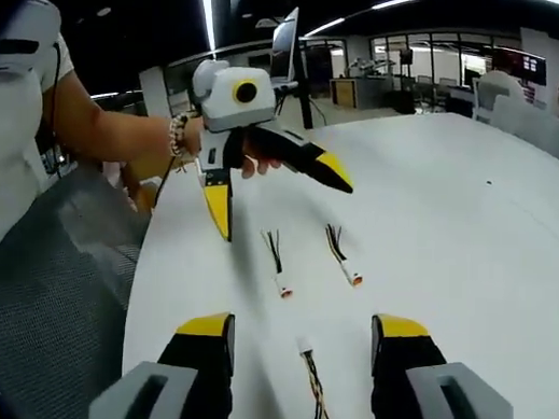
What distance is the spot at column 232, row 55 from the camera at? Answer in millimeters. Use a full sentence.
In camera coordinates, the spot at column 232, row 55 has a depth of 5261 mm.

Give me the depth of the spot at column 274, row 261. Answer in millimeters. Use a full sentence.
The depth of the spot at column 274, row 261 is 243 mm.

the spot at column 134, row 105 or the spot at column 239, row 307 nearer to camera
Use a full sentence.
Checking the spot at column 134, row 105 against the spot at column 239, row 307, the one with less depth is the spot at column 239, row 307.

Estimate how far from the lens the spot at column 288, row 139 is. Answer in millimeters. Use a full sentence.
By my estimate, the spot at column 288, row 139 is 237 mm from the camera.

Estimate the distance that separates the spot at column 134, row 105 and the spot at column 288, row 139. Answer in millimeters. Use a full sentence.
The 3D distance between the spot at column 134, row 105 and the spot at column 288, row 139 comes to 7214 mm.

